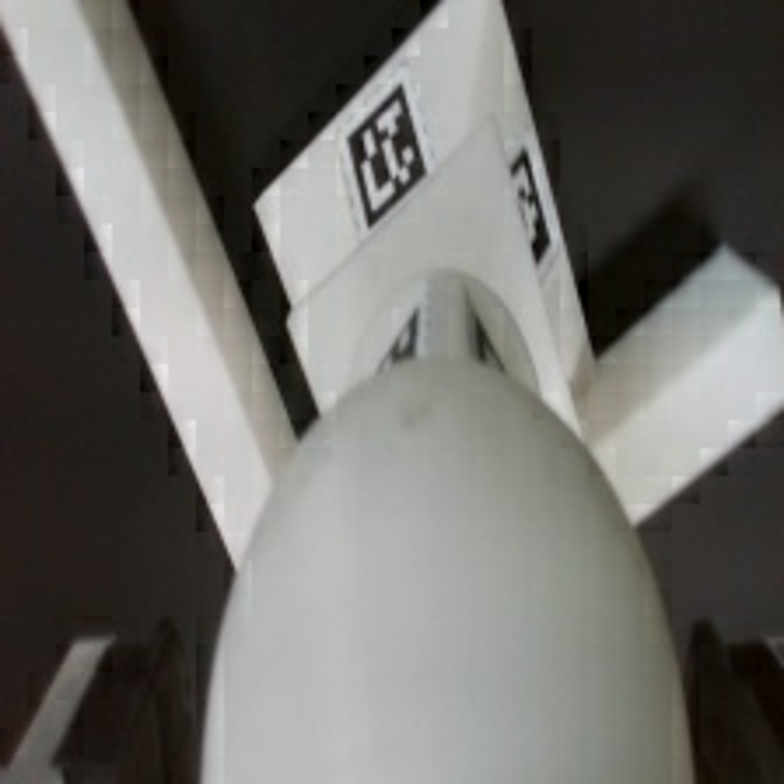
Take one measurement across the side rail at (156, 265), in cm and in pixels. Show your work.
Real span ≈ 3.4 cm
Opposite edges: (115, 283), (218, 238)
Span in the image = √((218 − 115)² + (283 − 238)²) = 112 px
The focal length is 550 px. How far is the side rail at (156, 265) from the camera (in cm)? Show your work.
Distance from the camera = focal length × real span / span in the image = 550 × 3.4 / 112 = 16.7 cm
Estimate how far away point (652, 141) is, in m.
0.185
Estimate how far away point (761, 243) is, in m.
0.191
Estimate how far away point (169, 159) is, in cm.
17.3
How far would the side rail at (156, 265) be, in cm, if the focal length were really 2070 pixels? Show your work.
Distance from the camera = focal length × real span / span in the image = 2070 × 3.4 / 112 = 62.8 cm
